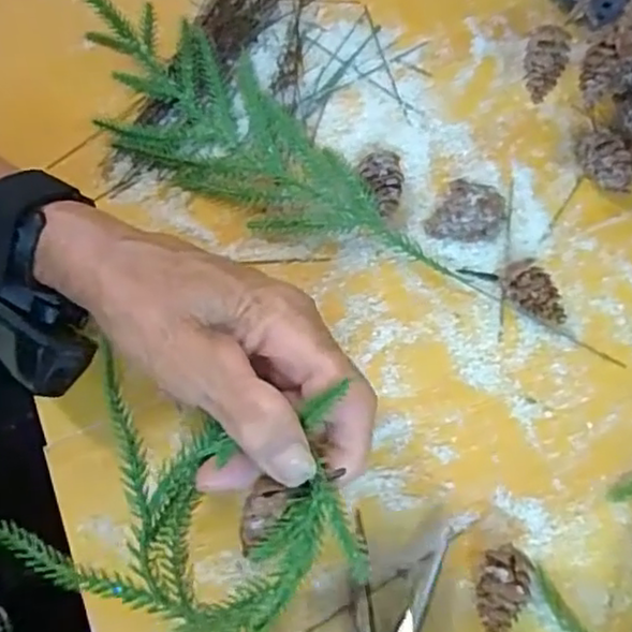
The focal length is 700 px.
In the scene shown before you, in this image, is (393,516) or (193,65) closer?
(393,516)

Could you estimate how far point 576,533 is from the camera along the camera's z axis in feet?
1.05

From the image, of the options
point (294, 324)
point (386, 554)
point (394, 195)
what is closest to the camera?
point (294, 324)

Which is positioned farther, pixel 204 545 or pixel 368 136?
pixel 368 136

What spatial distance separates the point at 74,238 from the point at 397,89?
22.5 cm

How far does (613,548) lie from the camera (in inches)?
12.56

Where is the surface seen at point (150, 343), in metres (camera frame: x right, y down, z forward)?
(-0.056, 0.009, 0.236)

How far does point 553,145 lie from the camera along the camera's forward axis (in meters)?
0.39

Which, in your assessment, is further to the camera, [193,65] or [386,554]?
[193,65]

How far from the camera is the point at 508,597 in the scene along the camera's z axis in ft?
0.96

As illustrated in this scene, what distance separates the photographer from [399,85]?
0.40m

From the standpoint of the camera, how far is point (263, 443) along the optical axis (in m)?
0.24

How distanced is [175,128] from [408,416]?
197 mm

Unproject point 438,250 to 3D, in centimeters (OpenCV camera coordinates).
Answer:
(6.3, -3.4, 36.3)

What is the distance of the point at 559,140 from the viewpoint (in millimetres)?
393

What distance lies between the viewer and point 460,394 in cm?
33.9

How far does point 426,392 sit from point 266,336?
11.9cm

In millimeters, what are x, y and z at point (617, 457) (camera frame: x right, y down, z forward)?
(138, 64, 332)

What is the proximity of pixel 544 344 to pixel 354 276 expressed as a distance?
98mm

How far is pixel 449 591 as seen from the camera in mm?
307

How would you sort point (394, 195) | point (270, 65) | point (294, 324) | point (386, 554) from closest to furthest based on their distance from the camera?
point (294, 324), point (386, 554), point (394, 195), point (270, 65)

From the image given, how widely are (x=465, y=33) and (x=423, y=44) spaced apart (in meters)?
0.03

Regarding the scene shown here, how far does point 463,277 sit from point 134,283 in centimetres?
17.9
